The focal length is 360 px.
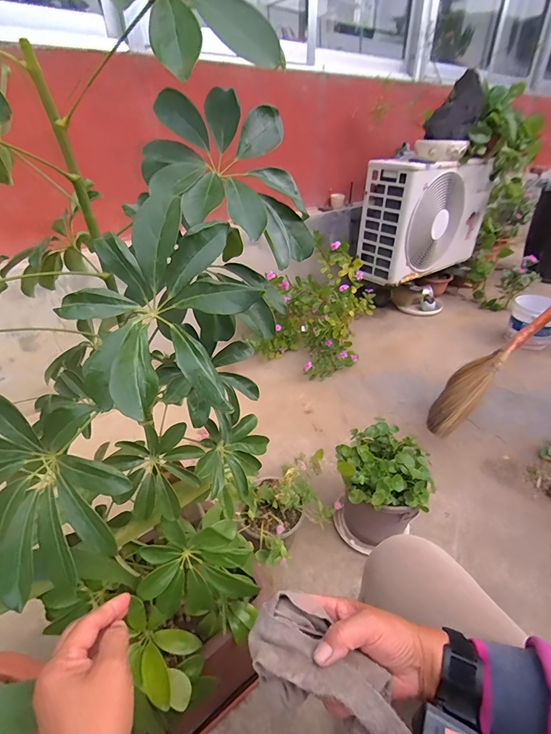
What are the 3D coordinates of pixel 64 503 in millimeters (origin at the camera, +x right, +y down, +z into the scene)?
(-175, 112, 301)

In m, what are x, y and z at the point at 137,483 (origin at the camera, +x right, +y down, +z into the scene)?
(-0.145, 0.122, 0.383)

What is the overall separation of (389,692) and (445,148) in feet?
5.78

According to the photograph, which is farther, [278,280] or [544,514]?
[278,280]

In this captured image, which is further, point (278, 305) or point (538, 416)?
point (538, 416)

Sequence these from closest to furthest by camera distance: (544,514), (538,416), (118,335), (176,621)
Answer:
(118,335), (176,621), (544,514), (538,416)

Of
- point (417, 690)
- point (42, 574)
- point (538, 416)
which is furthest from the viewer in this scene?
point (538, 416)

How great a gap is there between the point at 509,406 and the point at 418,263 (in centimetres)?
75.5

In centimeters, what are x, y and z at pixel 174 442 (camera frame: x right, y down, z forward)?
(-11.1, 8.3, 40.0)

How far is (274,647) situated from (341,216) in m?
1.76

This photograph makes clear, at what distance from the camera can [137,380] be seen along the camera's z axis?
9.67 inches

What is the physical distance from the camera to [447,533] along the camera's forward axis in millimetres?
965

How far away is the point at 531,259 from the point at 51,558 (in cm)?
224.9

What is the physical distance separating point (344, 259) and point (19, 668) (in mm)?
1446

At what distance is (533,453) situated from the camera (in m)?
1.15

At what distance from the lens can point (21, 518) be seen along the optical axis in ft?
0.99

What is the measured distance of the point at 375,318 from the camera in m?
1.88

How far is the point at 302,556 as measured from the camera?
0.90 m

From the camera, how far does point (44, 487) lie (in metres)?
0.30

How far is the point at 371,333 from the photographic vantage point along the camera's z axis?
175.6 centimetres

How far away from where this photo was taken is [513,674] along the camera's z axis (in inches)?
12.89

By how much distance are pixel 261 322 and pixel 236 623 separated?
17.50 inches

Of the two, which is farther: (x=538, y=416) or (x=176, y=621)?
(x=538, y=416)
